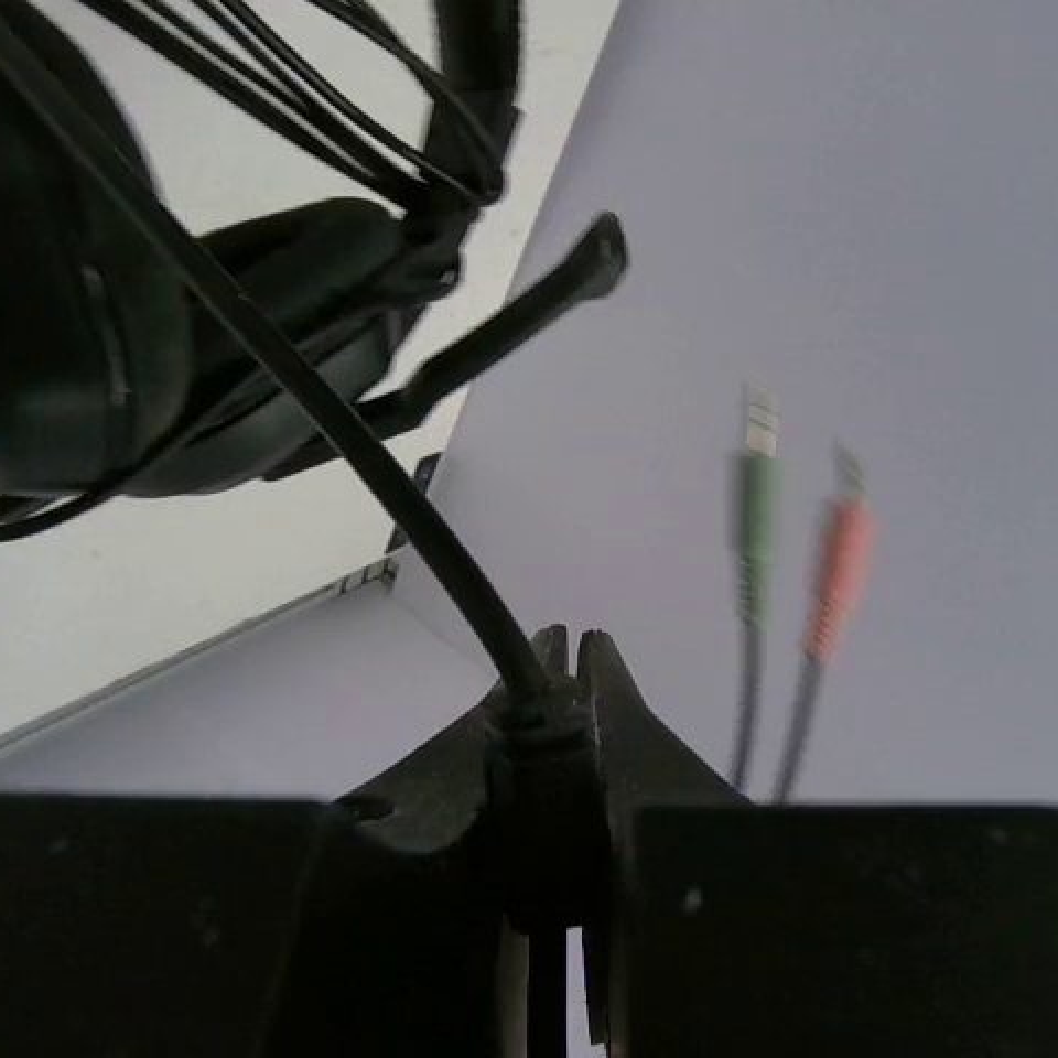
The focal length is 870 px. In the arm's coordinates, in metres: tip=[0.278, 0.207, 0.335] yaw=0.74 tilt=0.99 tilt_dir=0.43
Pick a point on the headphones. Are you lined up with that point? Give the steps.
Headphones: at (67, 369)
Where the gripper would land if lowered vertically: (189, 376)
Offset right in the image ≈ -0.015 m
Offset up in the image ≈ 0.015 m
Image right, in the arm's axes = (cos(yaw), sin(yaw)) = (cos(0.74), sin(0.74)) = (0.738, 0.674)
Image up, in the arm's axes = (-sin(yaw), cos(yaw)) = (-0.674, 0.738)
Move = offset right · image right + offset up · image up = -0.015 · (0.738, 0.674) + 0.015 · (-0.674, 0.738) = (-0.021, 0.001) m
Target = tip + move = (0.278, 0.207) + (-0.021, 0.001) = (0.257, 0.208) m
Distance to move = √((-0.021)² + 0.001²) = 0.021 m
Lined up (within 0.02 m)? 0.021 ≥ 0.02, so no
